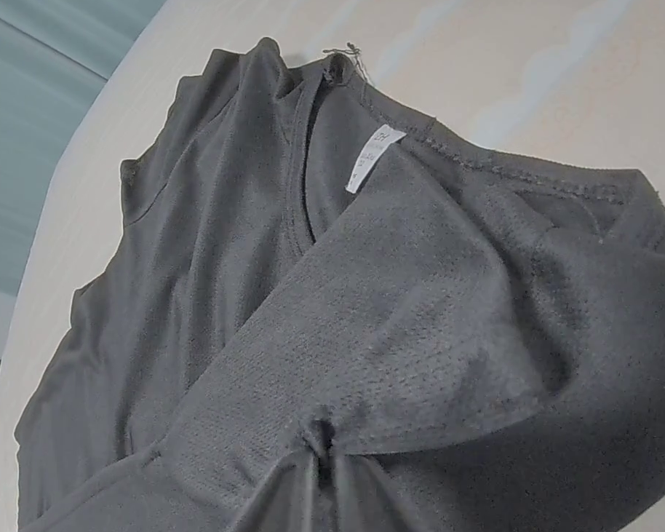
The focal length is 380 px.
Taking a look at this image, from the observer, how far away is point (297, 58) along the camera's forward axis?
233 millimetres

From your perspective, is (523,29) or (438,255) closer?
(438,255)

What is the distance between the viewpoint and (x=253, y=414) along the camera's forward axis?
0.389ft

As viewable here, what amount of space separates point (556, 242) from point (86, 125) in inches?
49.32

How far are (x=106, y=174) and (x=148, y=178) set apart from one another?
0.24 meters

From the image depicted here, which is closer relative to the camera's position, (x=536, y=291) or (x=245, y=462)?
(x=536, y=291)

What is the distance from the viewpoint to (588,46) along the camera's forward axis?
11.0cm

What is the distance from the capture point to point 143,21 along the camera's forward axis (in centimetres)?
118.1

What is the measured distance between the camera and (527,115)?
120mm

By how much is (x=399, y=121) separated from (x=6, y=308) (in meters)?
2.73

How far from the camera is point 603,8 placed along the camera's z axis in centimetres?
10.8

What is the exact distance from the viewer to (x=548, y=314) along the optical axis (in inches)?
3.50

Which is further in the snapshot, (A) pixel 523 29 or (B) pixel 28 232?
(B) pixel 28 232

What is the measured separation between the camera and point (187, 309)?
18.6 cm

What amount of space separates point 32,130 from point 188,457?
1844 millimetres

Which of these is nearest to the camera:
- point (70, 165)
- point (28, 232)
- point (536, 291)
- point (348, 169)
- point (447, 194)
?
point (536, 291)

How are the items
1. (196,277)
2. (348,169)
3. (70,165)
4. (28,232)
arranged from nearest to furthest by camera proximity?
(348,169)
(196,277)
(70,165)
(28,232)

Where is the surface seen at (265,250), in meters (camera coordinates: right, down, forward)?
(-0.031, -0.007, 0.174)

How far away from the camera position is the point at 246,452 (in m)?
0.12

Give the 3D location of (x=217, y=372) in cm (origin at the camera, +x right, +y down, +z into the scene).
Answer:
(-4.3, 4.0, 13.4)

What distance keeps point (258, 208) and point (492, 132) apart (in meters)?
0.12

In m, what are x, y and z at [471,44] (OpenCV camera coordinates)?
(0.062, -0.096, 0.145)

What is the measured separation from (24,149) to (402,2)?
74.31 inches
